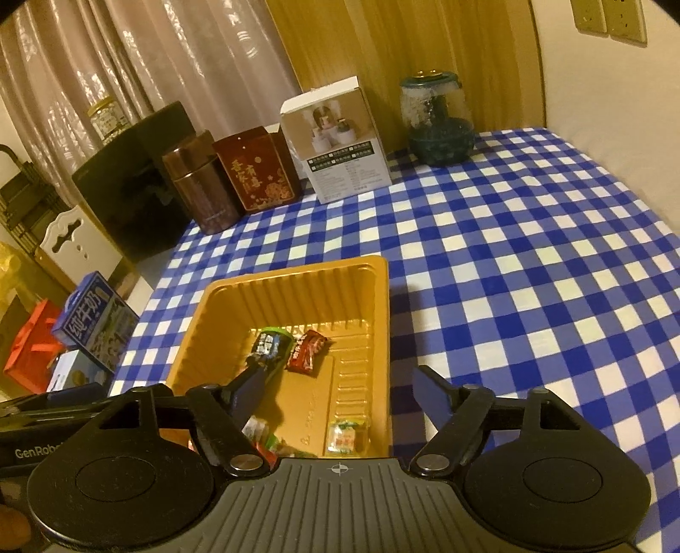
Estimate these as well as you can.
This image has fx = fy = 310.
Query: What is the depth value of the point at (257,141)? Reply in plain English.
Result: The depth is 0.496 m.
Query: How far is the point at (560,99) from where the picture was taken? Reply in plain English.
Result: About 0.437 m.
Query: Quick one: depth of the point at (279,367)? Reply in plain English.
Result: Depth: 0.330 m.
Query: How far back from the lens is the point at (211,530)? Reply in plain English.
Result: Somewhere near 0.037 m.
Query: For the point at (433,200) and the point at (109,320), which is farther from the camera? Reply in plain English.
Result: The point at (109,320), by depth.
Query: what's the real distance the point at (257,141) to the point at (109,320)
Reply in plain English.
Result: It's about 0.704 m.
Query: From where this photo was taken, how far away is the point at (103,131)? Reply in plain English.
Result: About 0.646 m.
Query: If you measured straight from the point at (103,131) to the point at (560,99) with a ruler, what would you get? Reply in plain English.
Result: Best guess: 1.166 m.
